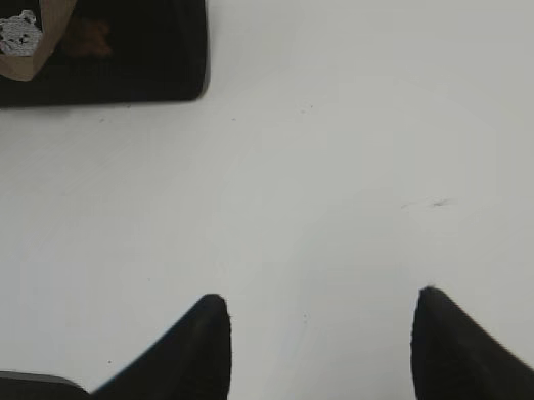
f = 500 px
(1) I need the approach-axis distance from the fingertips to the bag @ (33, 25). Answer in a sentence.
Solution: Counting only the direction the gripper points, the bag is ahead of the jaw tips by 32 centimeters.
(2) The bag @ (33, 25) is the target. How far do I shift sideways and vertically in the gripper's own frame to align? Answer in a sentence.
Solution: The sideways and vertical offset from the gripper's axis to the bag @ (33, 25) is 21 centimeters to the left and 5 centimeters up.
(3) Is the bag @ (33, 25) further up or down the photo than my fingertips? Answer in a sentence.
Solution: The bag @ (33, 25) is further up in the photo.
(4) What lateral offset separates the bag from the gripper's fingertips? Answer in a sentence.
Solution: Taken left-right from the claw, the bag is located 21 centimeters to the left.
